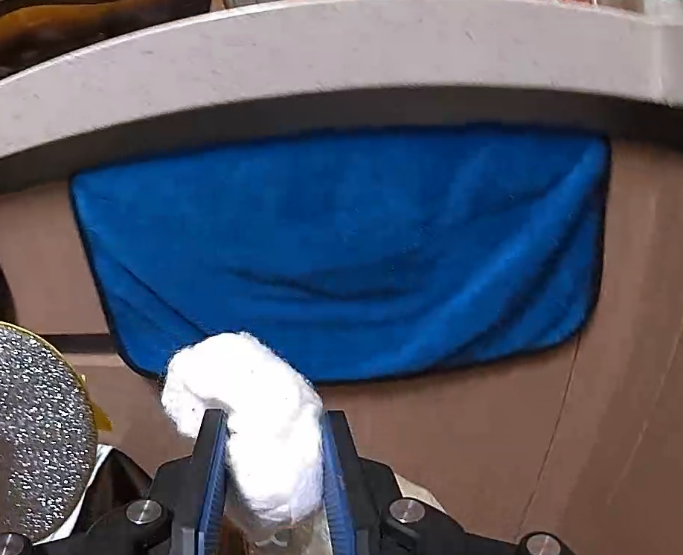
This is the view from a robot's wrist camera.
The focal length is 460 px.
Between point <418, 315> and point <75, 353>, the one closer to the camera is point <418, 315>.
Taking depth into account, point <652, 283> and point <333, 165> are 9.6 inches apart.
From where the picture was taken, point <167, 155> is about 10.4 inches away.
